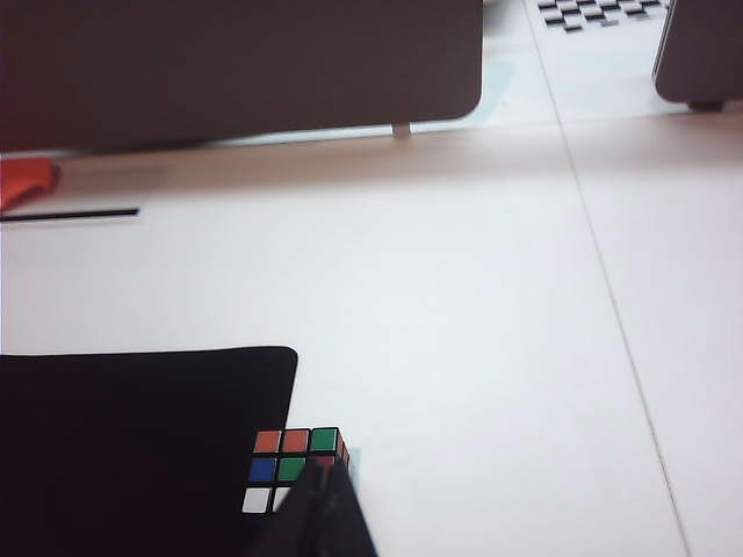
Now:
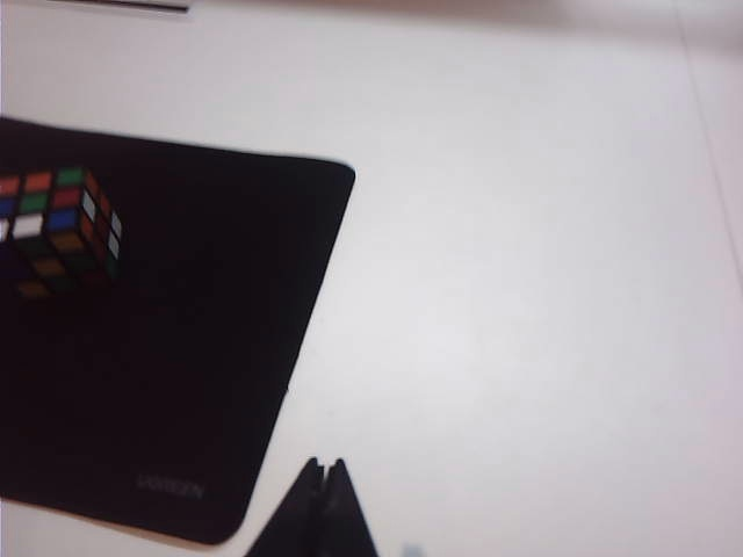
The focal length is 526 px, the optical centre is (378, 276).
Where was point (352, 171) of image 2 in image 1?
[291, 350]
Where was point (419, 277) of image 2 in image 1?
[364, 453]
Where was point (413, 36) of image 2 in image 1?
[338, 203]
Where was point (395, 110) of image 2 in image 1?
[328, 282]
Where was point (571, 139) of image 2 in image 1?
[484, 283]
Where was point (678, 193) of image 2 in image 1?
[582, 321]
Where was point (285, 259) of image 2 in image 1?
[242, 458]
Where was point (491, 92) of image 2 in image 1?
[410, 247]
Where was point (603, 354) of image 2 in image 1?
[533, 503]
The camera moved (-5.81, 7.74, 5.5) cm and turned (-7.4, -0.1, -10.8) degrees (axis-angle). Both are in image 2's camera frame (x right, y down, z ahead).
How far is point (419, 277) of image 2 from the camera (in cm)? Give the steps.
In image 1: (364, 453)
Lens distortion: small
Without the rotation = (364, 453) rotated by (7.4, 0.1, 10.8) degrees = (340, 375)
Disparity in y = 375 - 277 = 98 px
Pixels from centre = 375 - 276 = 99 px
Depth = (focal length * move down - pixels from centre * move ahead) / disparity = (526 * 7.74 - 99 * 5.5) / 98 = (4071.24 - 544.5) / 98 = 3526.74 / 98 = 36.0 cm
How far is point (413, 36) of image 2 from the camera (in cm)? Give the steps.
In image 1: (338, 203)
Lens distortion: small
Without the rotation = (338, 203) rotated by (7.4, 0.1, 10.8) degrees = (359, 126)
Disparity in y = 126 - 36 = 90 px
Pixels from centre = 126 - 276 = -150 px
Depth = (focal length * move down - pixels from centre * move ahead) / disparity = (526 * 7.74 - (-150) * 5.5) / 90 = (4071.24 - (-825)) / 90 = 4896.24 / 90 = 54.4 cm
